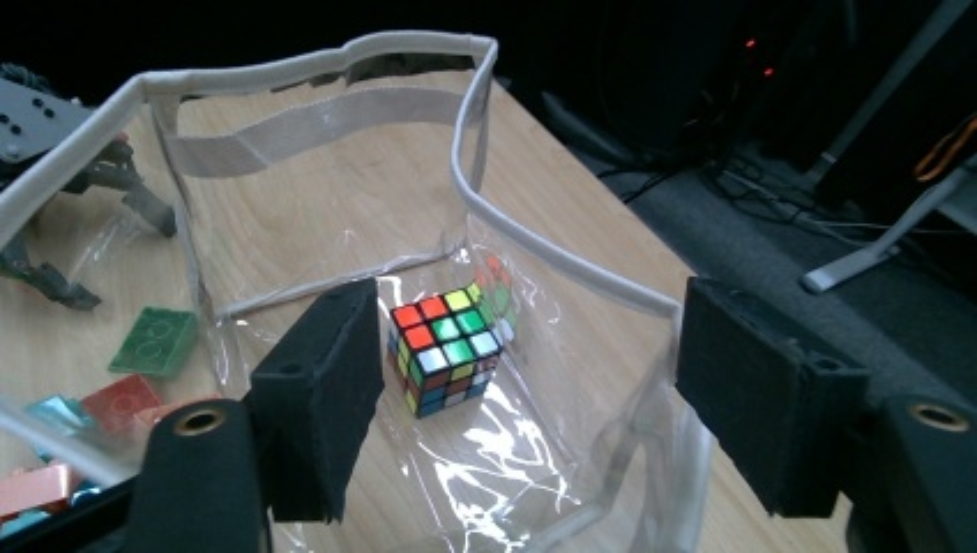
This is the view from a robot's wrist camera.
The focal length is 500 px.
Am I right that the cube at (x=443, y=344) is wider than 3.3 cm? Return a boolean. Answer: True
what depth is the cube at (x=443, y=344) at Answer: 315 mm
